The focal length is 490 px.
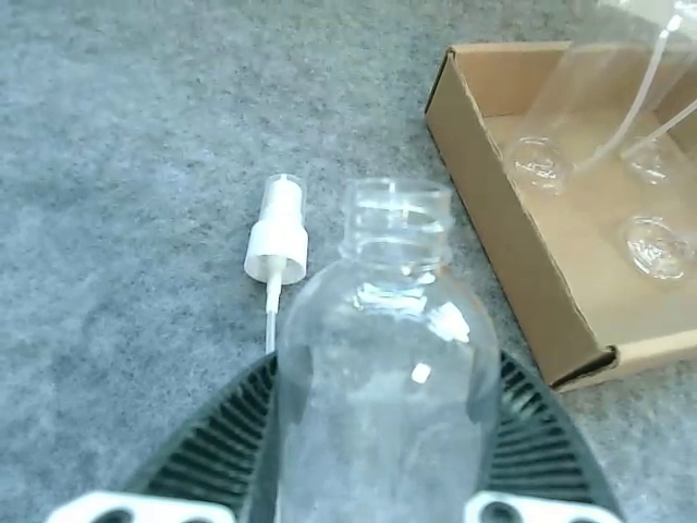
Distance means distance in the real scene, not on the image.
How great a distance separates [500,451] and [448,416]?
0.01 m

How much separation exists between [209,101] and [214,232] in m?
0.07

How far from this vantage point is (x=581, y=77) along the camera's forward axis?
0.729 ft

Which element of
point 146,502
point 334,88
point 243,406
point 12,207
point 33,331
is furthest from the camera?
point 334,88

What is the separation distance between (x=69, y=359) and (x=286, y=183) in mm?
98

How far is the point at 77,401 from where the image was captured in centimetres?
15.7

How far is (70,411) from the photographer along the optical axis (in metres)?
0.16

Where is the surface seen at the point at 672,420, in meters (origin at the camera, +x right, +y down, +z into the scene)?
(0.123, 0.063, 0.194)

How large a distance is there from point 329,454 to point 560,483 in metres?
0.05

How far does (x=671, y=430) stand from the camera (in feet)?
0.63

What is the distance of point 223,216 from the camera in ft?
0.67

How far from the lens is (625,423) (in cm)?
19.0

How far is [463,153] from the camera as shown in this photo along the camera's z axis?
218 millimetres

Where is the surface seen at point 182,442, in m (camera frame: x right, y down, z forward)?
(-0.033, 0.033, 0.090)

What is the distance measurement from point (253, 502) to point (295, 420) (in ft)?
0.09

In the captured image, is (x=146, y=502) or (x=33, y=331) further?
(x=33, y=331)

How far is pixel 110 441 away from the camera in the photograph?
153 millimetres

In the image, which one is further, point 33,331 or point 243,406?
point 33,331

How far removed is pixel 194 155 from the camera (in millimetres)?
217

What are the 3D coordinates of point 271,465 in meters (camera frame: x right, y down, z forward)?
(-0.019, 0.043, 0.104)

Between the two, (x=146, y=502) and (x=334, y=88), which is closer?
(x=146, y=502)

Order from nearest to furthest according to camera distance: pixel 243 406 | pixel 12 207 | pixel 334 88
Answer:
pixel 243 406 < pixel 12 207 < pixel 334 88

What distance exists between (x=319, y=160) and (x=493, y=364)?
5.65 inches
